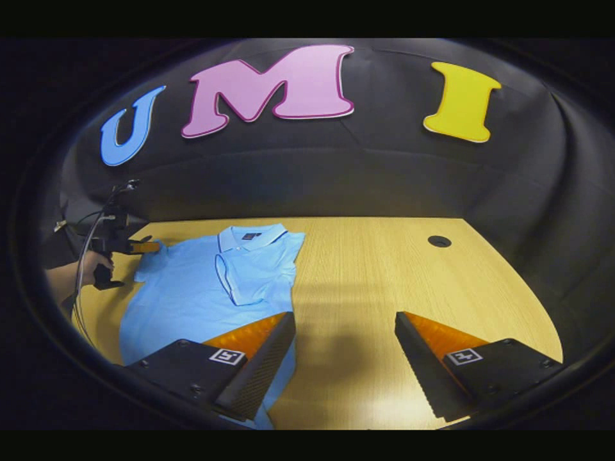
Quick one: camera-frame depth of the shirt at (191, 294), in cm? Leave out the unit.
29.4
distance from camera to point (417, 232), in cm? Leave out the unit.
42.3
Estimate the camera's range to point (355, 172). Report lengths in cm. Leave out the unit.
42.5
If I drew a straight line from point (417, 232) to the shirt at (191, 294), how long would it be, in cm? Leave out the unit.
53.1
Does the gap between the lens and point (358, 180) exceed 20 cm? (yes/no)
yes
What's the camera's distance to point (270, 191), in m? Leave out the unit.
0.492
